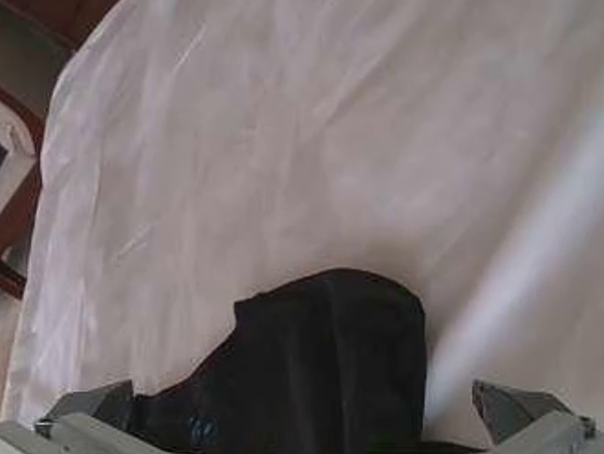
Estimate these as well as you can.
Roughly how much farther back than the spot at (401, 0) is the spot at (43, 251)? Depth difference is 0.56 m.
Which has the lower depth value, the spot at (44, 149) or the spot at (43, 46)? The spot at (44, 149).
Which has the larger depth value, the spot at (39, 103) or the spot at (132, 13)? The spot at (39, 103), by depth.
